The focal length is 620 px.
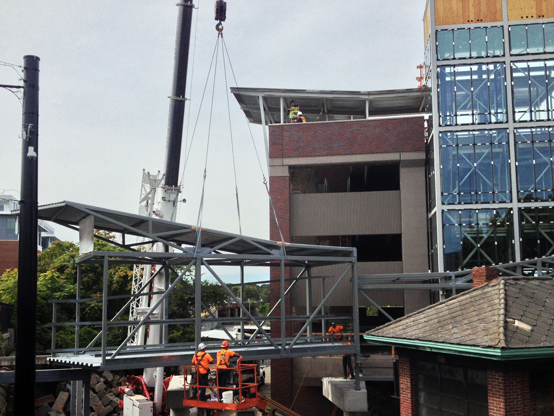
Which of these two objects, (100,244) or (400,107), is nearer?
(400,107)

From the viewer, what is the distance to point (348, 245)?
36186 mm

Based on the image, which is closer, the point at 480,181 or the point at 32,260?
the point at 32,260

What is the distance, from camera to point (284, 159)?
31711mm

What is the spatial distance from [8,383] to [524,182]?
2249 centimetres

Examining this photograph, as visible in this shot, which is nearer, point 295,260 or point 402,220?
point 295,260

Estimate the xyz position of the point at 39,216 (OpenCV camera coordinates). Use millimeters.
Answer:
(-6856, 247, 17876)

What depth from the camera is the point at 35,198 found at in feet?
37.0

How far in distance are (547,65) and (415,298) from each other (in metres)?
12.4

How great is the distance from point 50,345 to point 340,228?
662 inches

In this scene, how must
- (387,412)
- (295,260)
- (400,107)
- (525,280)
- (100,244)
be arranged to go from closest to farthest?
(525,280)
(295,260)
(387,412)
(400,107)
(100,244)

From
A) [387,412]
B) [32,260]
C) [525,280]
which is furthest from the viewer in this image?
[387,412]

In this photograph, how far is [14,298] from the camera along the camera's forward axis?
36820 mm

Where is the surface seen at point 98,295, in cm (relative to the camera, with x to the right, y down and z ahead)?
(-1180, 574, 4100)

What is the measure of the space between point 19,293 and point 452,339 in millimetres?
8949

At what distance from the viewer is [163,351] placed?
65.5 feet

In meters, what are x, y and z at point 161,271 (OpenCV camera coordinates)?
(-4.08, 2.25, 21.98)

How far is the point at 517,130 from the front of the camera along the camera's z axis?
2865 centimetres

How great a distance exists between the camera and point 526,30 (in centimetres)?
2912

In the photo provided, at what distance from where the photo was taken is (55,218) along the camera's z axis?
18.1m

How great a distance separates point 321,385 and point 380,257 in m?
14.5

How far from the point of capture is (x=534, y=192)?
28.2 meters

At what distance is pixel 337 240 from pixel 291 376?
10.3 meters
